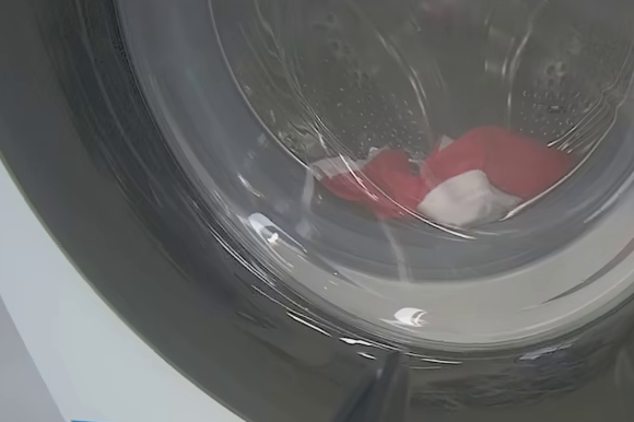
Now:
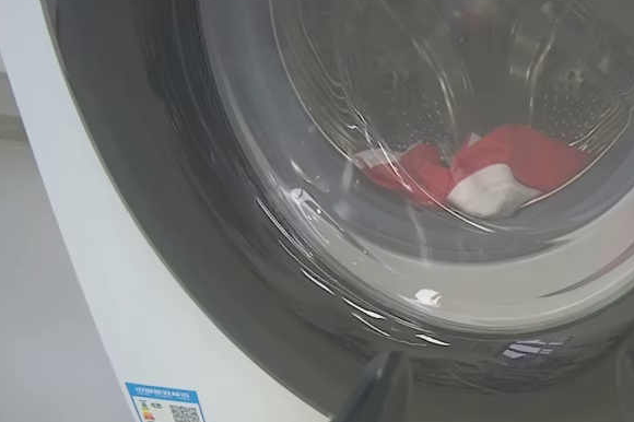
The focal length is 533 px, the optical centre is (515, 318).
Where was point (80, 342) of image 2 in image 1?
[34, 369]
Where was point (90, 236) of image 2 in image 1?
[15, 265]
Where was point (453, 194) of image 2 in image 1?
[425, 202]
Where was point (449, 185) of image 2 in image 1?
[421, 193]
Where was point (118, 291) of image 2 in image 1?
[53, 323]
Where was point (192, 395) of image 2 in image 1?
out of view
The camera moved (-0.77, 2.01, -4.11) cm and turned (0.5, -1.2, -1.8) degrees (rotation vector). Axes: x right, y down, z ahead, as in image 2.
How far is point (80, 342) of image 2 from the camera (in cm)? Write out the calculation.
Match in image 1: (34, 369)
Lens distortion: too large to triangulate
Depth by eye ≈ 74.0 cm
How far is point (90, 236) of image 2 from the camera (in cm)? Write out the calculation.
Match in image 1: (15, 265)
Lens distortion: too large to triangulate
Depth by eye ≈ 41.5 cm
